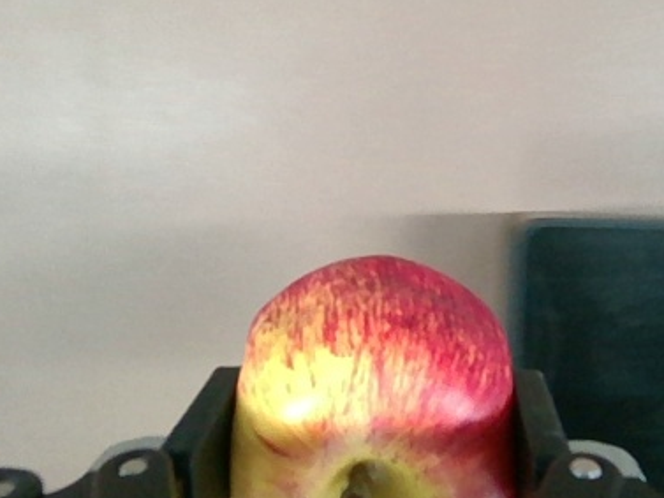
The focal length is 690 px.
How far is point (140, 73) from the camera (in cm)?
38.6
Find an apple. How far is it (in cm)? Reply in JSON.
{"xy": [372, 470], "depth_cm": 13.6}
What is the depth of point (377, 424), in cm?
12.7
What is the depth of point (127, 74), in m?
0.386
